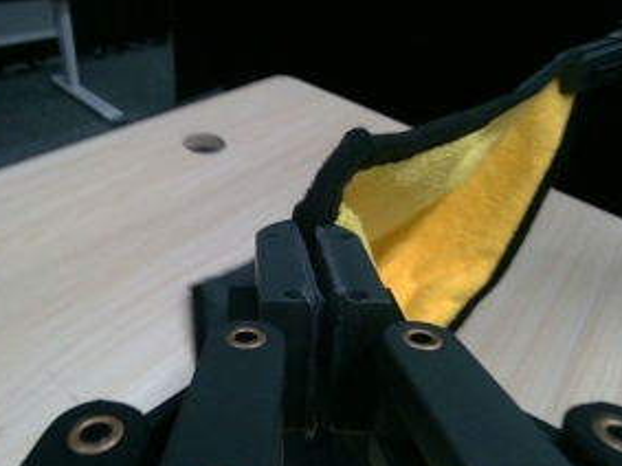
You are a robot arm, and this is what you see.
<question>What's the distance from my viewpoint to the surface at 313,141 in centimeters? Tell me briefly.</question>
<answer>About 59.4 centimetres from the camera.</answer>
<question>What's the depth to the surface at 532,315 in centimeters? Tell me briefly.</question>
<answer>Around 41.7 centimetres.</answer>
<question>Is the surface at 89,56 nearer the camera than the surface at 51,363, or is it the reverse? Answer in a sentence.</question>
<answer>It's the surface at 51,363.</answer>
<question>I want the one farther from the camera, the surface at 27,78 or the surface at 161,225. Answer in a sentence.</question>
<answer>The surface at 27,78, it's more distant.</answer>
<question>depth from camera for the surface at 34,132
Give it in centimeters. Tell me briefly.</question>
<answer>Maybe 176.7 centimetres.</answer>
